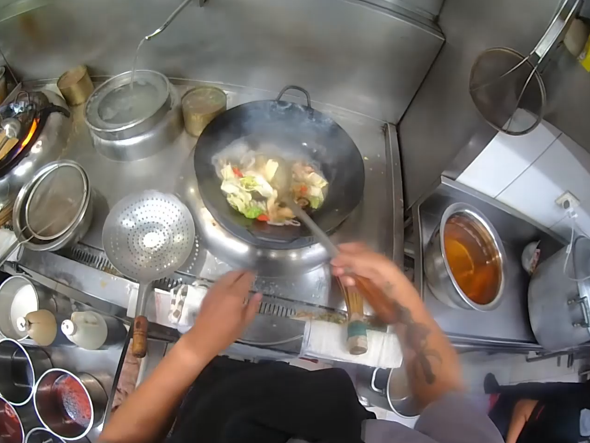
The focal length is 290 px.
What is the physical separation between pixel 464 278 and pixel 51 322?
1.041 m

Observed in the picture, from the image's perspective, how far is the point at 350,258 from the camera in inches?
19.19

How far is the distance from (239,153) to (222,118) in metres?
0.111

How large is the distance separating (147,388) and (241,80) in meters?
1.114

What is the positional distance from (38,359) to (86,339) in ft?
1.027

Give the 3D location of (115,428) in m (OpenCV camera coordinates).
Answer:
(-0.238, 0.296, 0.268)

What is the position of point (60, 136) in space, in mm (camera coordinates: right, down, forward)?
(-895, -358, 811)

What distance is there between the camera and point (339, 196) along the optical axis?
75.0cm

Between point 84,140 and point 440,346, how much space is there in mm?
1238

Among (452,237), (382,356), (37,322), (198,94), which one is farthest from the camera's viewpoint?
(198,94)

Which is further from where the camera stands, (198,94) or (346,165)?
(198,94)

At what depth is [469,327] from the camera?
73.6 cm

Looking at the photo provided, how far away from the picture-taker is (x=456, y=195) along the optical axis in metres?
0.766

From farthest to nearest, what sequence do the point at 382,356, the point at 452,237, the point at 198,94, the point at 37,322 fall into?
the point at 198,94, the point at 452,237, the point at 382,356, the point at 37,322

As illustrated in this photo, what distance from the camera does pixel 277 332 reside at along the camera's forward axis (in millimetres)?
663

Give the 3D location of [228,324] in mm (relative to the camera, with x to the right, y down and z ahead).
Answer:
(-93, 150, 392)

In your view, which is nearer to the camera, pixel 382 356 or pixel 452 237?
pixel 382 356

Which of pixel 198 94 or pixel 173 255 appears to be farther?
pixel 198 94

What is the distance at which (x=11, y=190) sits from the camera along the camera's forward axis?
0.669 m

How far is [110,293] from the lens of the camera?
63.7 cm

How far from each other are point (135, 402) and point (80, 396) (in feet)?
1.163

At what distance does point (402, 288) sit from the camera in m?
0.439

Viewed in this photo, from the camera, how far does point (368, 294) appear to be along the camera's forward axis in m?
0.462
